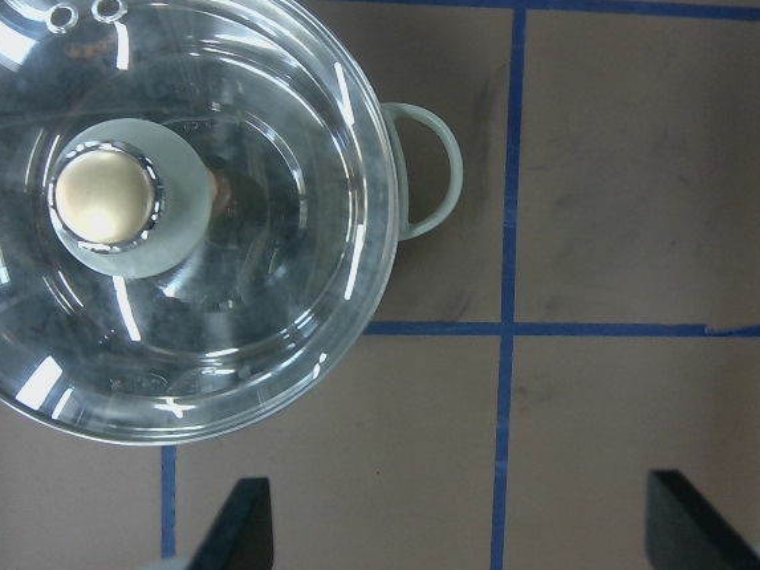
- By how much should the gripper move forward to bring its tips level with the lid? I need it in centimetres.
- 11.1 centimeters
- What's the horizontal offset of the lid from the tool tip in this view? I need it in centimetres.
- 10.6 centimeters to the left
